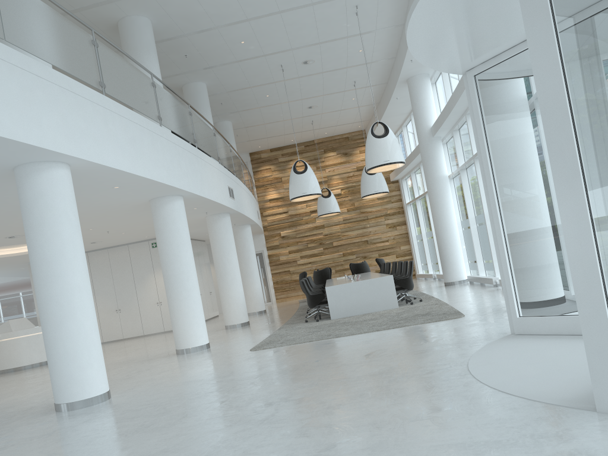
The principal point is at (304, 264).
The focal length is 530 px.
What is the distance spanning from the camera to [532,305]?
19.4ft

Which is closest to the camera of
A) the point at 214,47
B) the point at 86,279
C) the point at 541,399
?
the point at 541,399

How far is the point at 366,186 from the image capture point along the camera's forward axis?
53.1ft

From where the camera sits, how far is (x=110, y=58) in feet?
26.5

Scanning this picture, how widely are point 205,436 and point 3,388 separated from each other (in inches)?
300

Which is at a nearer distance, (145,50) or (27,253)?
(145,50)

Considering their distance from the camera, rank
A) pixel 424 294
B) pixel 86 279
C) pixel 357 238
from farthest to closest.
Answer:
1. pixel 357 238
2. pixel 424 294
3. pixel 86 279

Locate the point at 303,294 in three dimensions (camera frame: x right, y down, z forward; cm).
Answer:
(-4, 132, 2295)

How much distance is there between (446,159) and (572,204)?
13.4 meters

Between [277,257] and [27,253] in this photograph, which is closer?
[27,253]

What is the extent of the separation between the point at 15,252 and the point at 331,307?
9835 mm

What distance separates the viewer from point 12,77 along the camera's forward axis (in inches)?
226

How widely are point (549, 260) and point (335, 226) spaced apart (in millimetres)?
17262

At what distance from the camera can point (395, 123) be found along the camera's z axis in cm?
2040

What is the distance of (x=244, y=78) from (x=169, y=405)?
36.2 feet

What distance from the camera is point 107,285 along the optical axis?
1729 centimetres

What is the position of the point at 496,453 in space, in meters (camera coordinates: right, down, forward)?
(1.06, 1.04, 2.89)

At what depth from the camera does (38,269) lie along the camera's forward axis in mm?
6507

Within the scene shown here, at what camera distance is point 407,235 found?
73.9 ft

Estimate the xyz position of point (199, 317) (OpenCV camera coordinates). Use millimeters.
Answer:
(-2054, 1054, 10379)

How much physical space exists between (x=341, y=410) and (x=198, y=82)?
12021 mm

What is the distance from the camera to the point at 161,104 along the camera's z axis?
9.80 metres

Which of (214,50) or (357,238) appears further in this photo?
(357,238)
